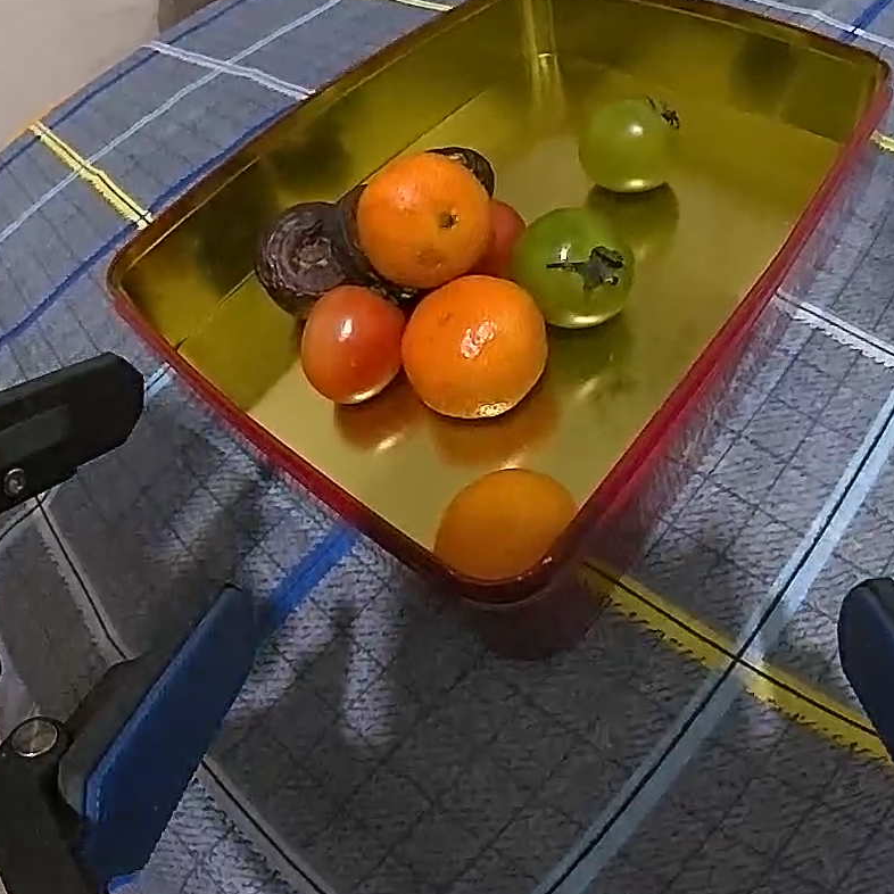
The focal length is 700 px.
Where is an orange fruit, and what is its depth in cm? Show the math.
Location: (472, 346)
Endpoints: (400, 346), (547, 346)
Span in pixels = 547 − 400 = 147 px
True span ≈ 4.0 cm
Depth = focal length × true span / span in pixels = 700 × 4.0 / 147 = 19.0 cm
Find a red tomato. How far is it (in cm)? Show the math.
Location: (353, 325)
Endpoints: (344, 403), (358, 286)
Span in pixels = √((358 − 344)² + (403 − 286)²) = 118 px
True span ≈ 3.4 cm
Depth = focal length × true span / span in pixels = 700 × 3.4 / 118 = 20.2 cm
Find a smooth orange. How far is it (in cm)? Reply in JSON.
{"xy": [510, 515], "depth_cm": 14.9}
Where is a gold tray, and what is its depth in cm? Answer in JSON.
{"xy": [776, 105], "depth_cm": 26.5}
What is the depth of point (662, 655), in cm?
15.7
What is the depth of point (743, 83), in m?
0.267
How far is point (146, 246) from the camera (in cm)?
19.9
